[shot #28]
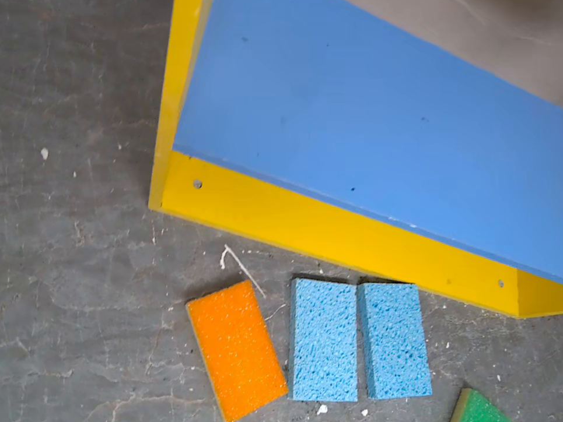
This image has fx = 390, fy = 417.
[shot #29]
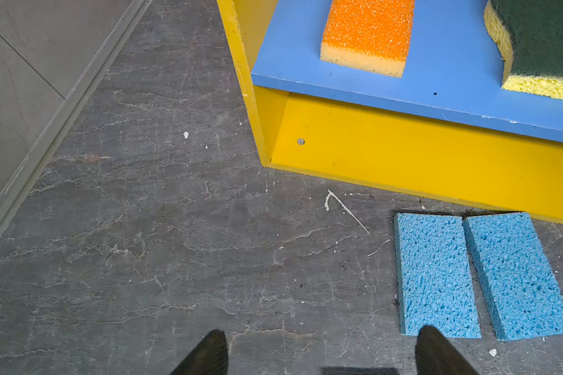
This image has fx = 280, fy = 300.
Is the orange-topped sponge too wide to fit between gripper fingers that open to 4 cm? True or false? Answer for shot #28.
true
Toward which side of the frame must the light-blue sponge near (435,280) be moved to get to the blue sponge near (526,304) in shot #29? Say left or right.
right
